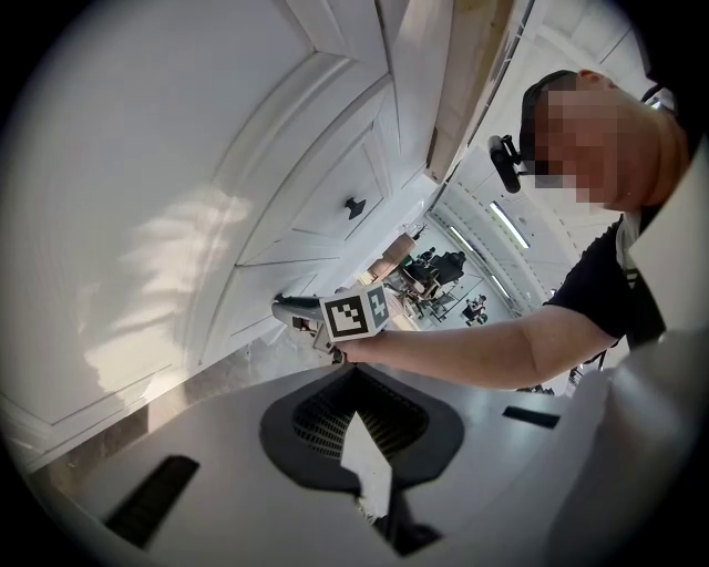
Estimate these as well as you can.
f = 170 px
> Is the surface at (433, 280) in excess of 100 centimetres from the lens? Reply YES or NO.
YES.
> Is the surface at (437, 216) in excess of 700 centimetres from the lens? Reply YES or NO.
NO.
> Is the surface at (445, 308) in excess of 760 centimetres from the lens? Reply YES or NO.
NO.
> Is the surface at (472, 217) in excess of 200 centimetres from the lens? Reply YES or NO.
YES.
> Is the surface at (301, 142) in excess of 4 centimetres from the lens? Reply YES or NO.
YES.
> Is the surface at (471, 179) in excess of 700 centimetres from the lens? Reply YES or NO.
NO.
